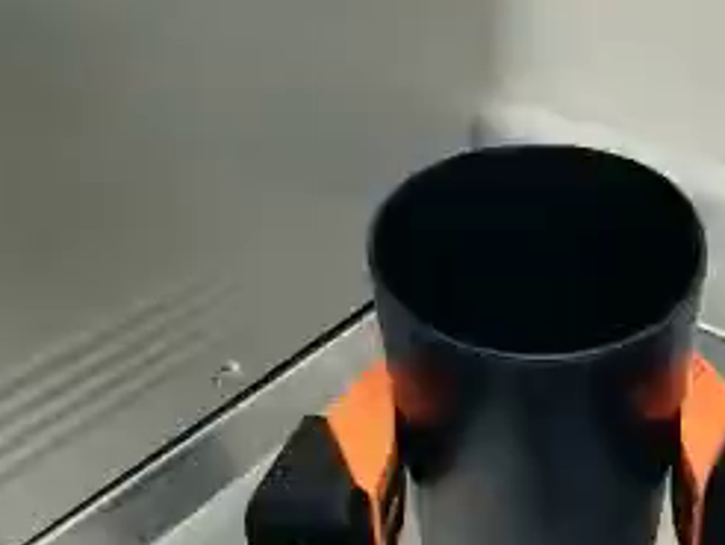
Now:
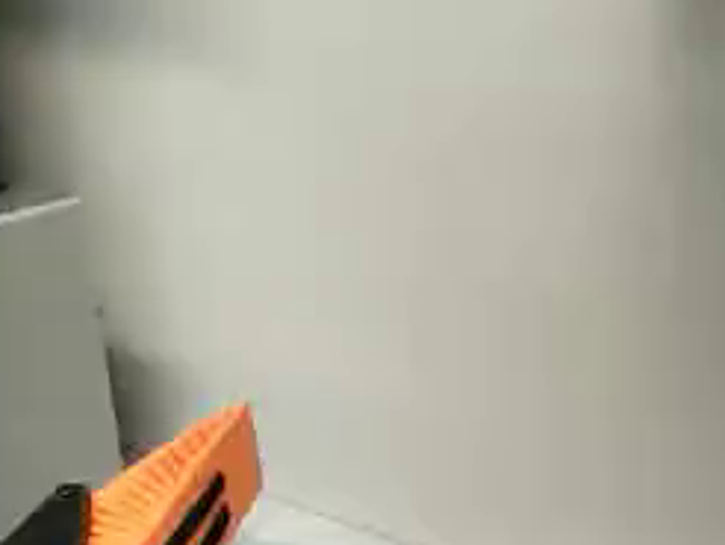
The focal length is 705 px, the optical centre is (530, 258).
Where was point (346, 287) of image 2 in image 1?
out of view
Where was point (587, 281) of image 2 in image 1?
out of view
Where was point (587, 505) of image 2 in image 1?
out of view
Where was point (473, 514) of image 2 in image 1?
out of view
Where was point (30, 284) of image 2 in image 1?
out of view
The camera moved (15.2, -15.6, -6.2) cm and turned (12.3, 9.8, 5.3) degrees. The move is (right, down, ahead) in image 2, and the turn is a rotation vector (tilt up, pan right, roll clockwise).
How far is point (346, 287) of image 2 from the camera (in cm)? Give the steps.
Match in image 1: out of view, so can't triangulate
Estimated depth ~ 41.3 cm
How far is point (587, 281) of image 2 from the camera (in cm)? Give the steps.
Match in image 1: out of view, so can't triangulate
Estimated depth ~ 35.9 cm
